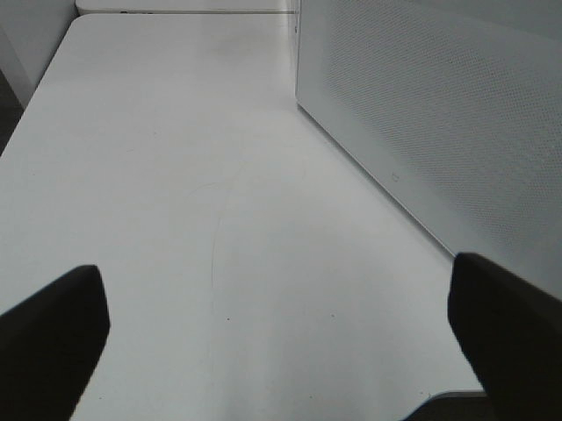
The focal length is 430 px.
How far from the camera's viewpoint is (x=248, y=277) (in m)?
0.41

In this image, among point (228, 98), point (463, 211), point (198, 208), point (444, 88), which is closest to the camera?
point (444, 88)

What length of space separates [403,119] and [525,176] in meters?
0.12

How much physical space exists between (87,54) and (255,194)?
378 millimetres

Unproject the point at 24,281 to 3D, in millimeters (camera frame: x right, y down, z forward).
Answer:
(-238, 84, 408)

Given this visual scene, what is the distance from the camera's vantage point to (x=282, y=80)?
61.5 centimetres

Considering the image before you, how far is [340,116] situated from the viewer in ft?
1.62

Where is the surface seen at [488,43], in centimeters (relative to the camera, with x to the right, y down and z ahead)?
(14.0, -9.9, 29.2)

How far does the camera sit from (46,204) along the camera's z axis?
46.9 cm

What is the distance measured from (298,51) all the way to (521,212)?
31.1cm

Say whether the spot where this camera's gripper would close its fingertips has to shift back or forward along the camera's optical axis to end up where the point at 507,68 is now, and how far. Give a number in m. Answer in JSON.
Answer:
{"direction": "forward", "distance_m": 0.167}

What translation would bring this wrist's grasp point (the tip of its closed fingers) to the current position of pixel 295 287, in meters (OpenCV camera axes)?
(0.015, 0.058, 0.284)

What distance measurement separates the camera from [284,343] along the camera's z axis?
371 mm

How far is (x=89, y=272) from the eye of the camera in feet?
0.37

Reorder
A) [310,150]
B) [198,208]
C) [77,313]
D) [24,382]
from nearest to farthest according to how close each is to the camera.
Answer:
1. [24,382]
2. [77,313]
3. [198,208]
4. [310,150]

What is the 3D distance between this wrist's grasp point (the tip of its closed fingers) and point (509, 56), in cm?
24.9

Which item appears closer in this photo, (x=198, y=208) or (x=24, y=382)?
(x=24, y=382)

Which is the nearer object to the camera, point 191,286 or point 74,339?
point 74,339

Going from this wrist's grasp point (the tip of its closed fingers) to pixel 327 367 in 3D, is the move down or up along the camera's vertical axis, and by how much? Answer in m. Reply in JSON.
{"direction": "down", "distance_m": 0.113}

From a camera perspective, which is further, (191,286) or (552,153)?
(191,286)

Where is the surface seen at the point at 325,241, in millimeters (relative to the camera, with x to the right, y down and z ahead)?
(46, 51, 438)

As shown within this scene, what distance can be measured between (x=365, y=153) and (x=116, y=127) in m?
0.31

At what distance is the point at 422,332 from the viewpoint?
14.86 inches

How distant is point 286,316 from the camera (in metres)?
0.39

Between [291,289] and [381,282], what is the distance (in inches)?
3.36

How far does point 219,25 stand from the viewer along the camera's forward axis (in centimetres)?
71.2

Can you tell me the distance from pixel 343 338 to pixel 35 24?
0.61 metres
